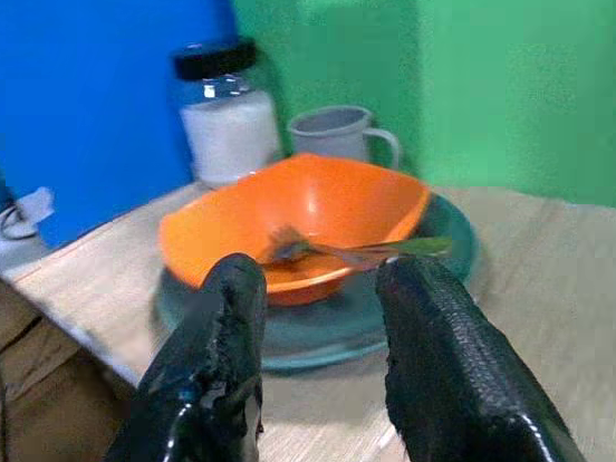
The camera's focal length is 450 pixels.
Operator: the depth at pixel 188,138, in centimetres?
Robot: 56.7 centimetres
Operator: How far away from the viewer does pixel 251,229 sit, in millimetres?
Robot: 390 millimetres
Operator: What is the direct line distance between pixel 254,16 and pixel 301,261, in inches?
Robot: 13.0 inches
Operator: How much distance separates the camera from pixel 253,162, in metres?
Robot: 0.524 metres
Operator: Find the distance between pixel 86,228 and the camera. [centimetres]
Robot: 51.0 centimetres
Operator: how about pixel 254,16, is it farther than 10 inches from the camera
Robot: yes
